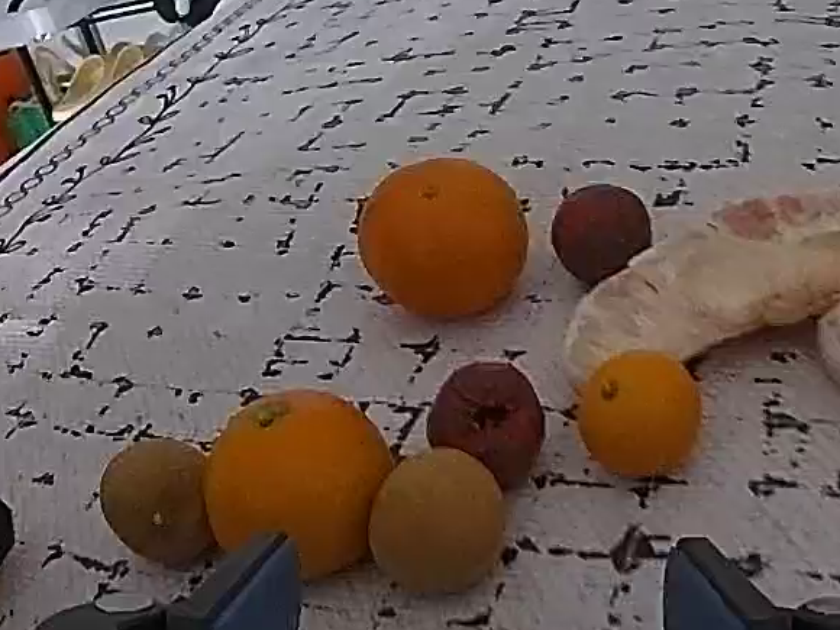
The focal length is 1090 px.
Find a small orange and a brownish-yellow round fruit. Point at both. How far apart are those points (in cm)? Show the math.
Small orange: at (443, 226), depth: about 26.1 cm
Brownish-yellow round fruit: at (435, 527), depth: about 19.4 cm
Offset in the image plane: about 5.9 cm
Depth offset = 26.1 - 19.4 = 6.7 cm
Total distance = sqrt(offset in the image plane^2 + depth offset^2) = sqrt(5.9^2 + 6.7^2) = 8.9 cm
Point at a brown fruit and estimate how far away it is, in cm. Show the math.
Location: (491, 416)
Edges: (442, 386), (540, 447)
Apparent span = sqrt((540 - 442)^2 + (447 - 386)^2) = 115 px
True span: about 2.3 cm
Depth = focal length * true span / apparent span = 1090 * 2.3 / 115 = 21.8 cm
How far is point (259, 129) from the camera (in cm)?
41.1
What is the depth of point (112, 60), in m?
2.026
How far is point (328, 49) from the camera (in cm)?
47.6
